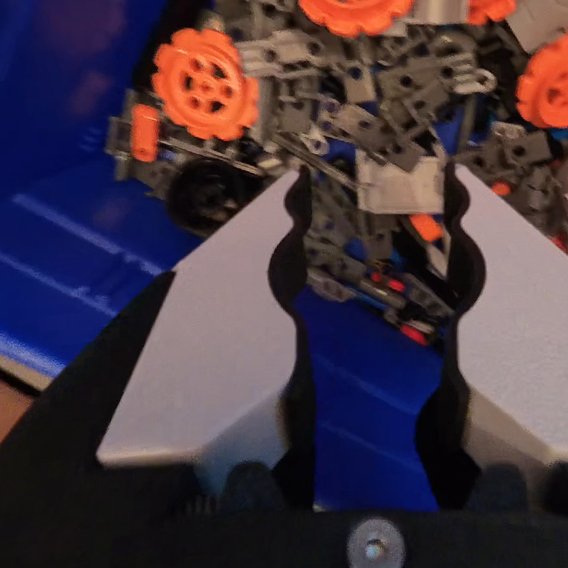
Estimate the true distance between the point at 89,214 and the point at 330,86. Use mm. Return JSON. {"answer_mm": 102}
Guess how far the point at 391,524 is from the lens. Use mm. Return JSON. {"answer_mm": 54}
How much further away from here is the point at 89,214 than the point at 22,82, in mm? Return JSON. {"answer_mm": 44}
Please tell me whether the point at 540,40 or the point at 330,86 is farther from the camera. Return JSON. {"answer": "point at 330,86"}
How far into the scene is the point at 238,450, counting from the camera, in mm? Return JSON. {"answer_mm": 72}
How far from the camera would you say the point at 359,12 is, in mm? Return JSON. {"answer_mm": 138}
